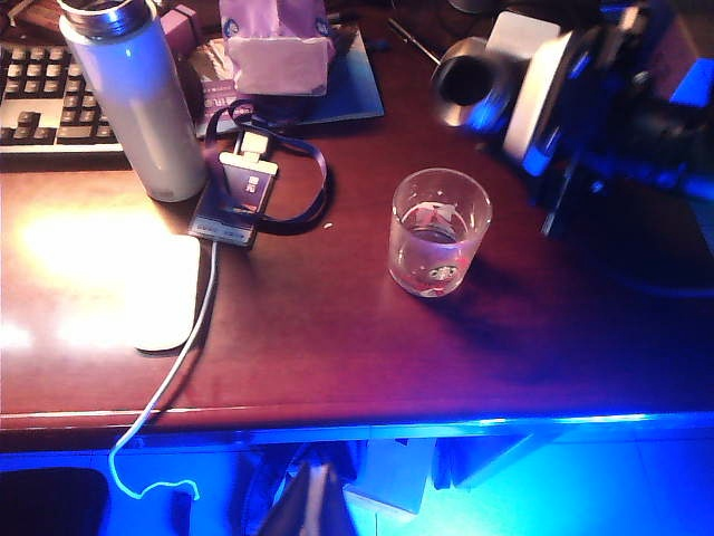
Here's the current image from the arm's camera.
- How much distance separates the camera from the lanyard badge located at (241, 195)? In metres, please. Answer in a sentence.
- Looking through the camera, the lanyard badge located at (241, 195) is about 0.506 m away.
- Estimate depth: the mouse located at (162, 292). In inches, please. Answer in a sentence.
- Along the camera's viewing axis, the mouse located at (162, 292) is 17.7 in out.
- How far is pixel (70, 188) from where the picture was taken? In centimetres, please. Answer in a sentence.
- In this image, the depth of pixel (70, 188) is roughly 50.9 cm.
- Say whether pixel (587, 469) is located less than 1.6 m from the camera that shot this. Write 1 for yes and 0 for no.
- 1
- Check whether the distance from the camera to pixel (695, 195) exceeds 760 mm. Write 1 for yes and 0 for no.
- 0
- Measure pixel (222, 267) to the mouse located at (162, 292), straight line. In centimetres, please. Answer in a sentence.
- A string stretched from pixel (222, 267) to the mouse located at (162, 292) would measure 5.6 cm.
